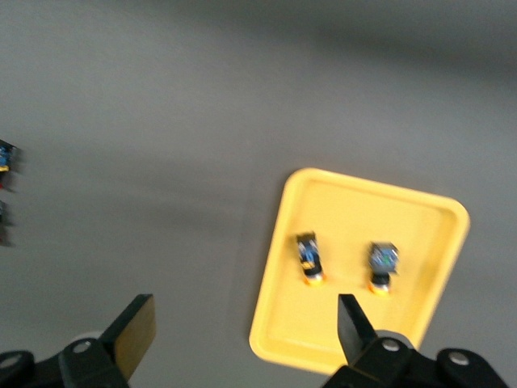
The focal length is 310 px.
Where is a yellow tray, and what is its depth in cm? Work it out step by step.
Position in the image: (350, 212)
Edge pixels: (267, 258), (439, 298)
Span in the image = sqrt((439 - 267)**2 + (298 - 258)**2) = 177 px
Real span ~ 27.1 cm
Distance = focal length * real span / span in the image = 310 * 27.1 / 177 = 47.5 cm
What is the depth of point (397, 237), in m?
0.481
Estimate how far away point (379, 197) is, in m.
0.467
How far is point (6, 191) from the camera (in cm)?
50.9
